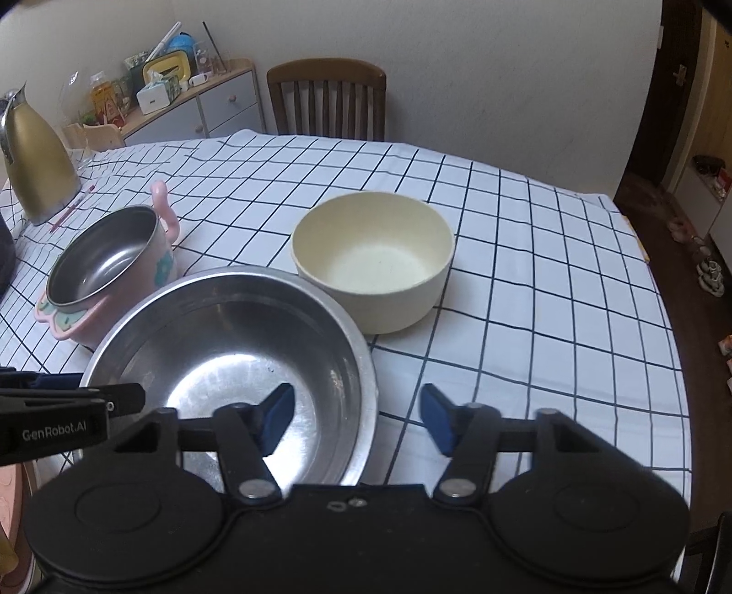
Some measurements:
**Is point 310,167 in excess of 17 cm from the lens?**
yes

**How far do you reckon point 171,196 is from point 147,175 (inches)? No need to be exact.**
5 in

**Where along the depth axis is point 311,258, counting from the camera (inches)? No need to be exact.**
10 in

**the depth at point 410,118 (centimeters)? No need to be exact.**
96 cm

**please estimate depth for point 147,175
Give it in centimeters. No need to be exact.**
46 cm

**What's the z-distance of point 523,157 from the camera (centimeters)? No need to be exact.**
92 cm

